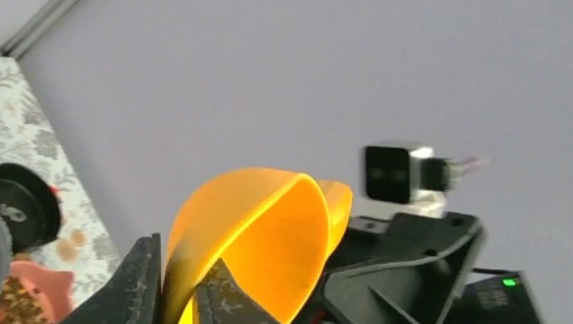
Please report the distance between the lens and the surface at (351, 59). (Unit: centimeters) Return JSON.
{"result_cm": 81.8}

Next: the surface at (223, 241) or the surface at (500, 67), which is closer to the camera? Return JSON.
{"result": "surface at (223, 241)"}

I want the one farther from the camera, the surface at (11, 92) or the surface at (446, 247). Return JSON.
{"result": "surface at (11, 92)"}

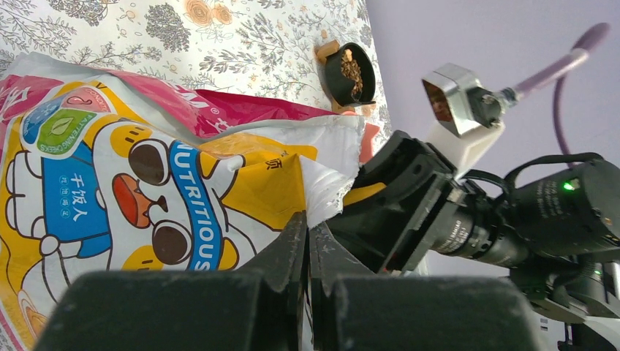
Please report the distance between the lens and the surface at (395, 191). (Unit: centimeters) Return JSON.
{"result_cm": 21.6}

Next: the surface at (392, 93) or the surface at (220, 80), which is closer to the camera? Return JSON.
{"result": "surface at (220, 80)"}

I want the one farther from the camera, the surface at (374, 219) or the surface at (309, 83). Return JSON.
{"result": "surface at (309, 83)"}

